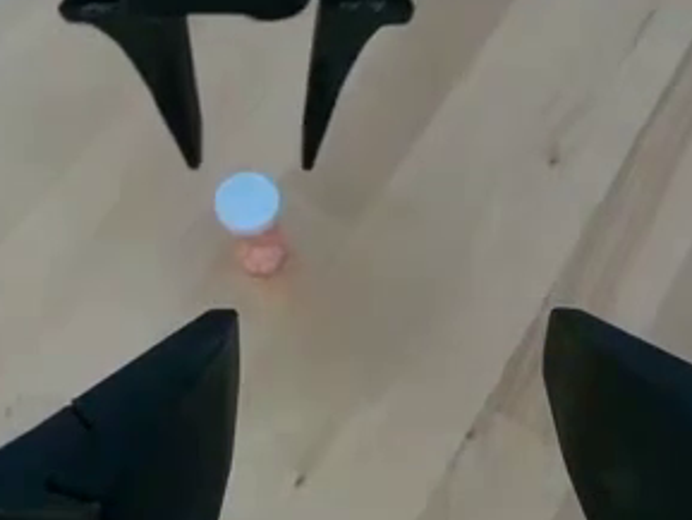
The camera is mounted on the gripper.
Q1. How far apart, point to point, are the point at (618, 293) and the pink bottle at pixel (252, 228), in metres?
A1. Approximately 0.177 m.

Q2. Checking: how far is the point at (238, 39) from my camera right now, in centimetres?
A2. Approximately 42.6 cm.

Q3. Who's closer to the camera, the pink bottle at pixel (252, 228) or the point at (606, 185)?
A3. The pink bottle at pixel (252, 228).

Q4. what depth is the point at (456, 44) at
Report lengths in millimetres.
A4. Approximately 425 mm.

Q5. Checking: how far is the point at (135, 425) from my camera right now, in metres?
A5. Approximately 0.071 m.

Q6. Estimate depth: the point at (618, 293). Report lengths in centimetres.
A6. Approximately 37.1 cm.

